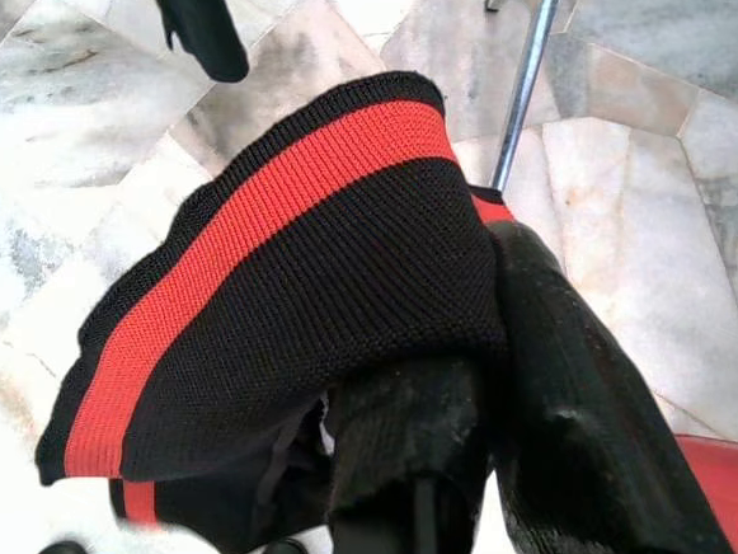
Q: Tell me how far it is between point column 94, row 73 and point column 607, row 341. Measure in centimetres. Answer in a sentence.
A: The distance is about 98.1 cm.
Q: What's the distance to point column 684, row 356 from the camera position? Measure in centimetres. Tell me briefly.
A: Roughly 76.3 cm.
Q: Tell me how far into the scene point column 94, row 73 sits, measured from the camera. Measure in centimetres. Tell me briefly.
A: 84.6 cm from the camera.
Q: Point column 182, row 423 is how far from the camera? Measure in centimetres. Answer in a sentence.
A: It's 8.6 cm away.
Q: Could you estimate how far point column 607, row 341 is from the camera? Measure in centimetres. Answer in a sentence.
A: I'd estimate 6.2 cm.
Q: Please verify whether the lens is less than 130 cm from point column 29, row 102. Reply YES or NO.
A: YES
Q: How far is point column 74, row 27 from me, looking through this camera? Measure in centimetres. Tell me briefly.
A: Roughly 87.2 cm from the viewpoint.
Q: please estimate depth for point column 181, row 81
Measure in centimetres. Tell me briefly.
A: About 84.5 cm.
